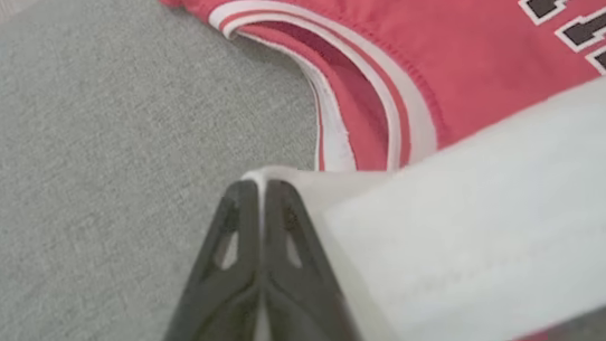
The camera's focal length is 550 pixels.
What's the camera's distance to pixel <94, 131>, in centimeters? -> About 24.8cm from the camera.
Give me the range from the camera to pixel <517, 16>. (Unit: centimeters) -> Maybe 21.0cm.
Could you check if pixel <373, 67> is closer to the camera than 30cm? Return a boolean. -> True
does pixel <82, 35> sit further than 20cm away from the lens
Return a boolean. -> True
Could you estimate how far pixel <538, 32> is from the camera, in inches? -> That's 8.0in.
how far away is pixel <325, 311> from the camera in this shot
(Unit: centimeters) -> It's 7.6cm away.
